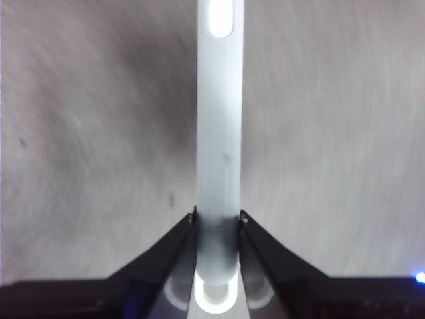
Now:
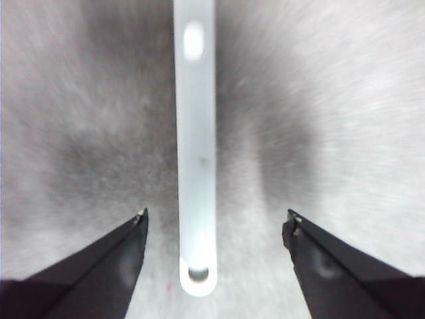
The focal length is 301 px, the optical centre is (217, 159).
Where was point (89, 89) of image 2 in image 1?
[133, 72]
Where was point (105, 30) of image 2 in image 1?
[130, 33]
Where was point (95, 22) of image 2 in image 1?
[122, 31]
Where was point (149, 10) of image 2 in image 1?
[151, 11]
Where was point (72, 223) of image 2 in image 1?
[151, 155]
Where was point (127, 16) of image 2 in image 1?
[140, 20]
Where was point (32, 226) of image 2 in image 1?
[129, 164]
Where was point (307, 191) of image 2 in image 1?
[292, 89]
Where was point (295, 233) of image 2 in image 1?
on the gripper
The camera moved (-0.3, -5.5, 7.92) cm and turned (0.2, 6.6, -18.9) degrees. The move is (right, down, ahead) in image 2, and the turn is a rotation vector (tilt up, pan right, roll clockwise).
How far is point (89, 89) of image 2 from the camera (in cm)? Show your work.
Same point in image 1: (133, 72)
Lens distortion: small
Corrected for the turn = (133, 72) rotated by (-0.2, -6.6, 18.9) degrees = (129, 41)
Disparity in y = 41 - 89 = -48 px
Pixels from centre = 41 - 159 = -118 px
Depth = (focal length * move down - pixels from centre * move ahead) / disparity = (301 * (-5.5) - (-118) * 7.92) / (-48) = (-1655.5 - (-934.56)) / (-48) = -720.94 / (-48) = 15.0 cm
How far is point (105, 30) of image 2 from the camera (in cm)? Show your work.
Same point in image 1: (130, 33)
Lens distortion: small
Corrected for the turn = (130, 33) rotated by (-0.2, -6.6, 18.9) degrees = (140, 2)
Disparity in x = 140 - 105 = 35 px
Pixels from centre = 140 - 217 = -77 px
Depth = (focal length * move right - pixels from centre * move ahead) / disparity = (301 * (-0.3) - (-77) * 7.92) / 35 = (-90.3 - (-609.84)) / 35 = 519.54 / 35 = 14.8 cm
